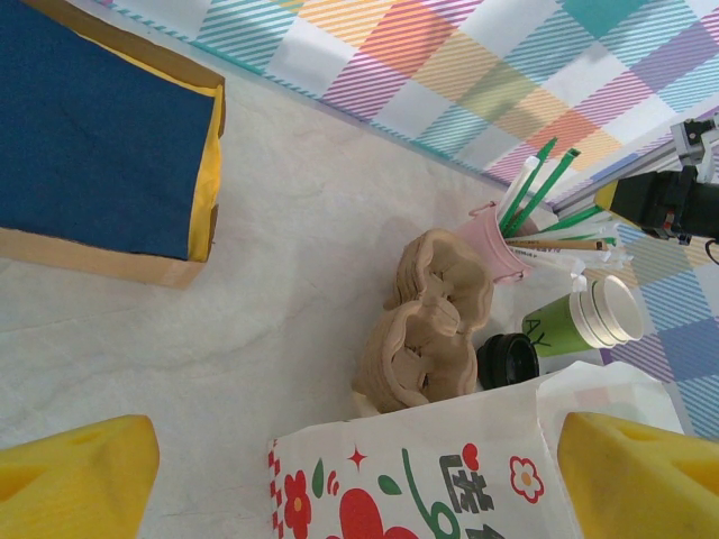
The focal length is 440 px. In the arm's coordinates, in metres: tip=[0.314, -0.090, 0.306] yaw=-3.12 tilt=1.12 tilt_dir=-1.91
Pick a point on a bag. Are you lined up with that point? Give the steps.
Bag: pixel (463, 466)
Spot straight below the gripper: (101, 505)
Gap right in the image ≈ 0.113 m
Gap up in the image ≈ 0.010 m
Image right, in the arm's axes = (cos(yaw), sin(yaw)) = (cos(-3.12), sin(-3.12)) = (-1.000, -0.022)
Image up, in the arm's axes = (-sin(yaw), cos(yaw)) = (0.022, -1.000)
Move = gap right · image right + gap up · image up = 0.113 · (-1.000, -0.022) + 0.010 · (0.022, -1.000) = (-0.113, -0.012) m
Goal = tip + move = (0.314, -0.090) + (-0.113, -0.012) = (0.201, -0.102) m
Length of the move = √((-0.113)² + (-0.012)²) = 0.114 m
Lined up (within 0.02 m)? 0.114 ≥ 0.02, so no
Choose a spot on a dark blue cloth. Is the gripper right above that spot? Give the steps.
Dark blue cloth: pixel (103, 137)
Spot straight below the gripper: (101, 505)
Gap right in the image ≈ -0.075 m
Gap up in the image ≈ 0.262 m
Image right, in the arm's axes = (cos(yaw), sin(yaw)) = (cos(-3.12), sin(-3.12)) = (-1.000, -0.022)
Image up, in the arm's axes = (-sin(yaw), cos(yaw)) = (0.022, -1.000)
Move = gap right · image right + gap up · image up = -0.075 · (-1.000, -0.022) + 0.262 · (0.022, -1.000) = (0.081, -0.260) m
Goal = tip + move = (0.314, -0.090) + (0.081, -0.260) = (0.395, -0.350) m
Length of the move = √(0.081² + (-0.260)²) = 0.272 m
Lined up (within 0.02 m)? 0.272 ≥ 0.02, so no
